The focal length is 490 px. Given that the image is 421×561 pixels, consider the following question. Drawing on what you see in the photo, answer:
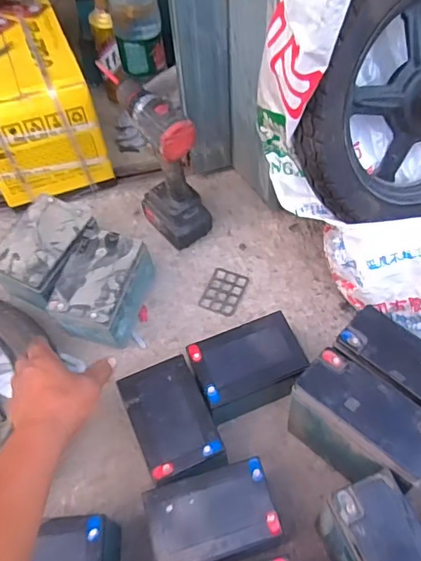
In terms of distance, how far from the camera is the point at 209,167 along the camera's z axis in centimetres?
93.3

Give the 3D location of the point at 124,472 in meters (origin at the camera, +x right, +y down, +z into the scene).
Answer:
(-0.121, 0.272, 0.682)

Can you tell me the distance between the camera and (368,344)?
592 millimetres

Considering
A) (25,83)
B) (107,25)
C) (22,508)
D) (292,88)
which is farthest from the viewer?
(107,25)

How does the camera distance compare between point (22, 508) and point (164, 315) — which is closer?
point (22, 508)

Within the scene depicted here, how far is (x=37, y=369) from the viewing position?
52.1cm

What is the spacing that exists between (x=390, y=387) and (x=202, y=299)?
0.360 m

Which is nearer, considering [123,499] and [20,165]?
[123,499]

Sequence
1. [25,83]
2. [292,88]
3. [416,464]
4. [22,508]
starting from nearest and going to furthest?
[22,508]
[416,464]
[292,88]
[25,83]

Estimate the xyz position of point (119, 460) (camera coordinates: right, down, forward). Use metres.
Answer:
(-0.130, 0.258, 0.693)

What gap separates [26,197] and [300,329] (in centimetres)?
51.6

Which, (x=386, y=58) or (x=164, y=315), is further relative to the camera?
(x=164, y=315)

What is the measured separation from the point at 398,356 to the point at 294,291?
0.280m

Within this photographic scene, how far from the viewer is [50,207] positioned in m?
0.809

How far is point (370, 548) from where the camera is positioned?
0.461 meters

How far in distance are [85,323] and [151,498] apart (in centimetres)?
26.6

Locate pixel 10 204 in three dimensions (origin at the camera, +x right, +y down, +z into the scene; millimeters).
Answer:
(-345, -128, 899)

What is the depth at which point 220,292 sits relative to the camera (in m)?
0.828

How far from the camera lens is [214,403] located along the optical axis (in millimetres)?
641

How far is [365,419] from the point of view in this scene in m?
0.540

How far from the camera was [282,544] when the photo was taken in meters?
0.627

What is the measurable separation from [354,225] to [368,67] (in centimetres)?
20.4

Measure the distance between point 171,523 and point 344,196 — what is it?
462 mm
